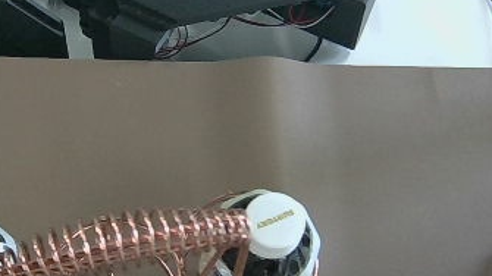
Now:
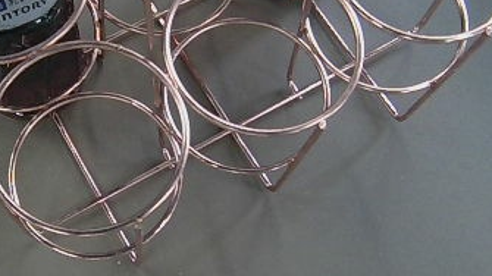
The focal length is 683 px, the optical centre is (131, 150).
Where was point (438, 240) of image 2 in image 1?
out of view
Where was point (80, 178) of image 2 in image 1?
out of view
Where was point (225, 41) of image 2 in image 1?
out of view
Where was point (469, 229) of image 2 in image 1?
out of view
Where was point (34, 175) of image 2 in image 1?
out of view
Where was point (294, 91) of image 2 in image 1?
out of view
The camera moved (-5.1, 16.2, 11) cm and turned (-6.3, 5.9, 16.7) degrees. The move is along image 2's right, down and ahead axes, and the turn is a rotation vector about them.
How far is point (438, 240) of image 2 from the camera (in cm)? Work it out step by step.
Match in image 1: out of view, so can't triangulate
Estimated depth ≈ 38.3 cm
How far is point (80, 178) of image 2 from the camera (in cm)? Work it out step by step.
Match in image 1: out of view, so can't triangulate
Estimated depth ≈ 39.8 cm
